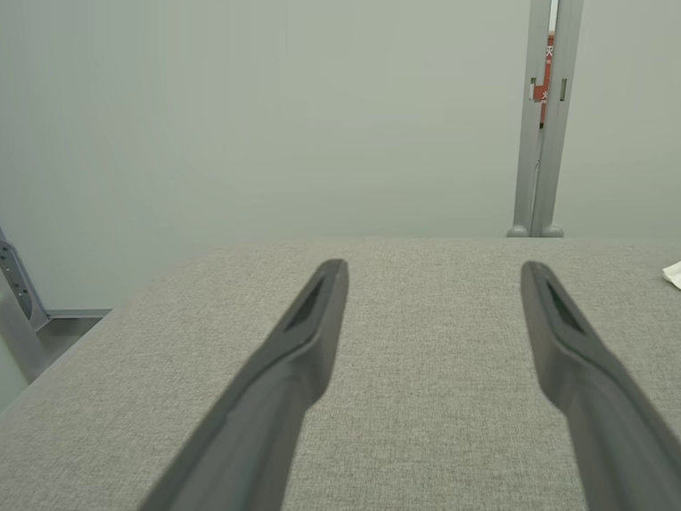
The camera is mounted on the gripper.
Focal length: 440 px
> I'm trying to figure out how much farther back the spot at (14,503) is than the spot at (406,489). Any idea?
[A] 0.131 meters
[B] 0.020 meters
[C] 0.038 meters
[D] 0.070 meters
C
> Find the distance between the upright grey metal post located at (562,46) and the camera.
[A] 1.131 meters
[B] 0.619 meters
B
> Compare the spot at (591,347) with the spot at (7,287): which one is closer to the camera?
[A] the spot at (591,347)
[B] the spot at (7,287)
A
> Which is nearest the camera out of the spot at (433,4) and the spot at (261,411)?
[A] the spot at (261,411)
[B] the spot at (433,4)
A
